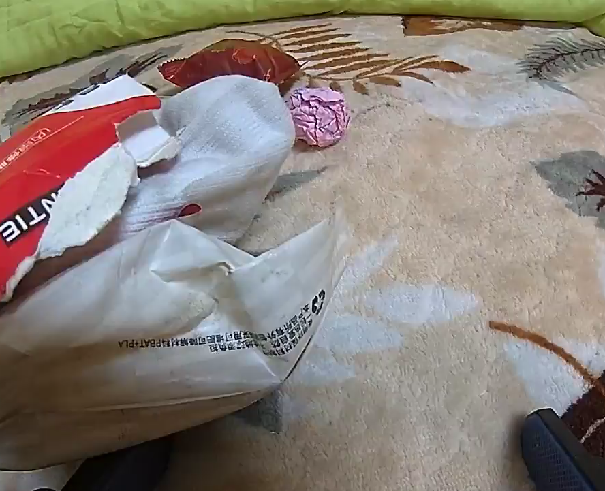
- Camera distance of the surface at (106, 268)? Reply in plain English.
- I'd say 71 millimetres.
- Camera distance of the surface at (102, 385)? Reply in plain English.
- I'd say 71 millimetres.
- Camera distance of the surface at (253, 133)? Reply in plain English.
- I'd say 100 millimetres.
- Camera distance of the surface at (495, 246)? Reply in plain English.
- I'd say 138 millimetres.
- Camera distance of the surface at (593, 415)? Reply in plain English.
- I'd say 91 millimetres.
